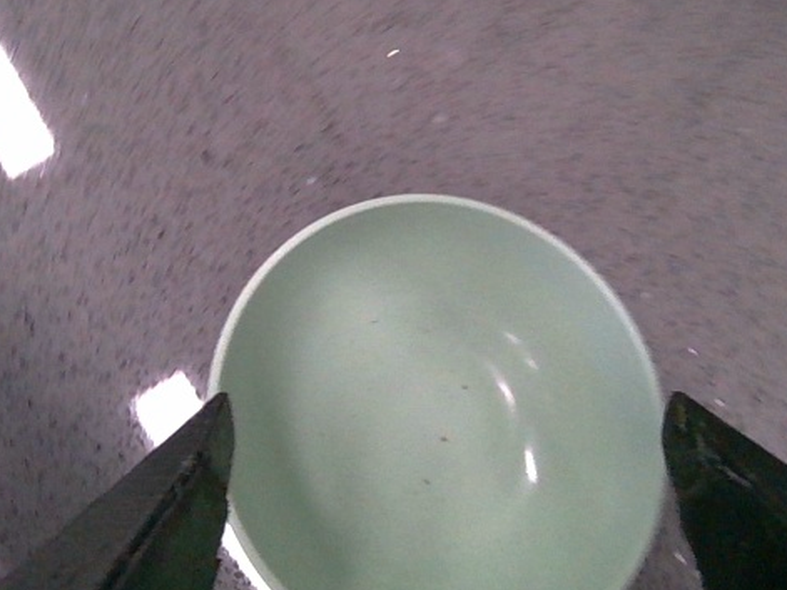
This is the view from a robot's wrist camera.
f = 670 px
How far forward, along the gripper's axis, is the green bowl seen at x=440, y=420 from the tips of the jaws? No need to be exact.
About 4in.
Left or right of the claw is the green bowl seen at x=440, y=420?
Right.
